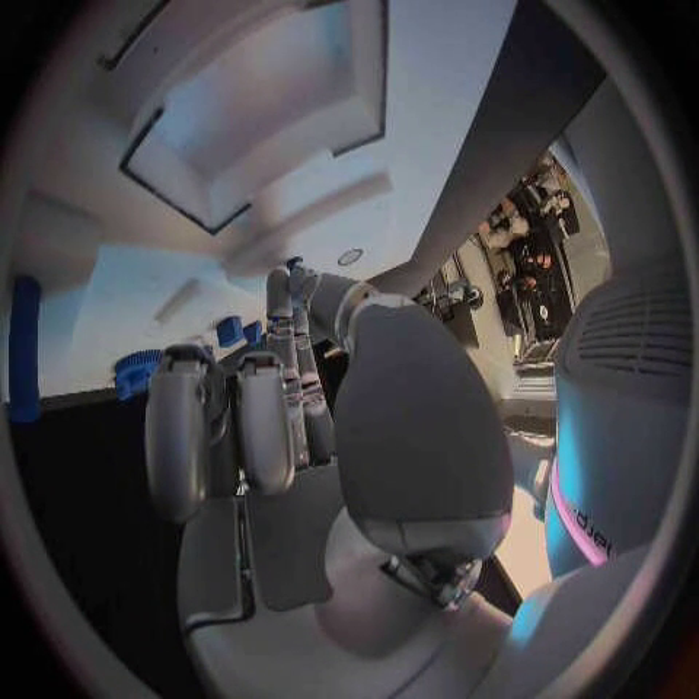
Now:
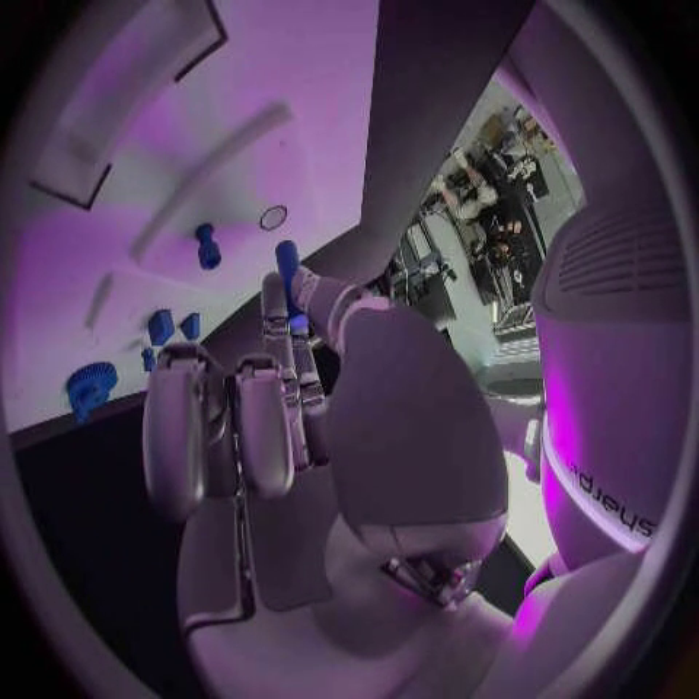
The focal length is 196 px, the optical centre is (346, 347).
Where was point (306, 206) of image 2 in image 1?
[375, 247]
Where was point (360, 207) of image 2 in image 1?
[414, 249]
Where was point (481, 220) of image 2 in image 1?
[511, 250]
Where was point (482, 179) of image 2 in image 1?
[515, 210]
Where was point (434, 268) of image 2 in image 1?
[462, 294]
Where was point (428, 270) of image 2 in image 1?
[456, 295]
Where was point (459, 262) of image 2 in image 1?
[486, 290]
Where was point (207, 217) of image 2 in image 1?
[294, 250]
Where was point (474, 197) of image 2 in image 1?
[505, 226]
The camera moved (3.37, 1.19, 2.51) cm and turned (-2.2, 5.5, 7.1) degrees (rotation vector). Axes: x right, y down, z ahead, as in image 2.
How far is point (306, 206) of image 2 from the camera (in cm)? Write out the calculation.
Match in image 1: (375, 247)
Lens distortion: too large to triangulate
Estimated depth ≈ 14.5 cm
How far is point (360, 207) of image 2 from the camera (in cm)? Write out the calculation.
Match in image 1: (414, 249)
Lens distortion: too large to triangulate
Estimated depth ≈ 19.8 cm
